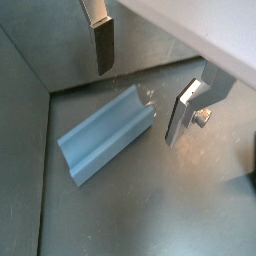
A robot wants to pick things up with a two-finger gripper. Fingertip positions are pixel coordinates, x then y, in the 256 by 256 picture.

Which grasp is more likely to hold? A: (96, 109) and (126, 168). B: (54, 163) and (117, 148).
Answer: A

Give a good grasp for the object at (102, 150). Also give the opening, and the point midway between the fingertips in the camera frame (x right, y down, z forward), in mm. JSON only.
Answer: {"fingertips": [[93, 107], [129, 172]], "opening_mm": 81, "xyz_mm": [-18, 6, 180]}

